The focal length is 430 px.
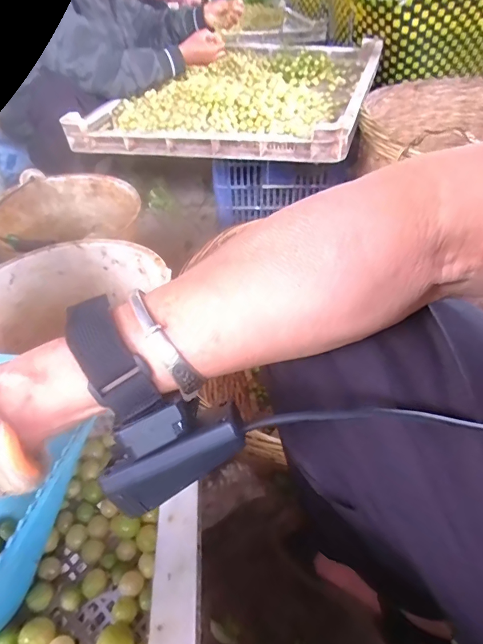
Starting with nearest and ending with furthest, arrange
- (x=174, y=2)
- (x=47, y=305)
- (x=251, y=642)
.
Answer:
(x=251, y=642), (x=47, y=305), (x=174, y=2)

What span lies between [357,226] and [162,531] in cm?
20.7

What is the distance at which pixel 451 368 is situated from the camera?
24.4 centimetres

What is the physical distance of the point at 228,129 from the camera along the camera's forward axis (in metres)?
0.82

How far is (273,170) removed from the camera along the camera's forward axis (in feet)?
3.28

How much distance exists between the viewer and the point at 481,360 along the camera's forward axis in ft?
0.83

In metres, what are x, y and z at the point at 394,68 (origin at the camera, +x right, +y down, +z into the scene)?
(0.452, -0.751, 1.260)

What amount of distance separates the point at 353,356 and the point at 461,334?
69mm

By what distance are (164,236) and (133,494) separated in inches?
39.43

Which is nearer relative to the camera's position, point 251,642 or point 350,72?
point 251,642

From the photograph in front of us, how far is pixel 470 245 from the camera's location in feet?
0.61

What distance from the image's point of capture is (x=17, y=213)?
900 millimetres

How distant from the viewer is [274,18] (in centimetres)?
190.8

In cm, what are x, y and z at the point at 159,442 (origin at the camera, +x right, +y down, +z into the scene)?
(-3.7, 5.4, 19.2)

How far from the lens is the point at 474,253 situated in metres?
0.19

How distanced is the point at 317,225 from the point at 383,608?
454 millimetres

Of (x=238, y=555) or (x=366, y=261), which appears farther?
(x=238, y=555)

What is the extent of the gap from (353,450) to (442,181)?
157mm

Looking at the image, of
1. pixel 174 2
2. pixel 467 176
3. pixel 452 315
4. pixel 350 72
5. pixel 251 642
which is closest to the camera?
pixel 467 176

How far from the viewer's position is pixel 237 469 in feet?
1.95

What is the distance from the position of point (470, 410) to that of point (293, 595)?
0.40 m

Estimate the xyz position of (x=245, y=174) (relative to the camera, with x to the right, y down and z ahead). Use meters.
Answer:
(0.010, -0.352, 1.014)

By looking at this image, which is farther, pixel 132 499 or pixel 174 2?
pixel 174 2
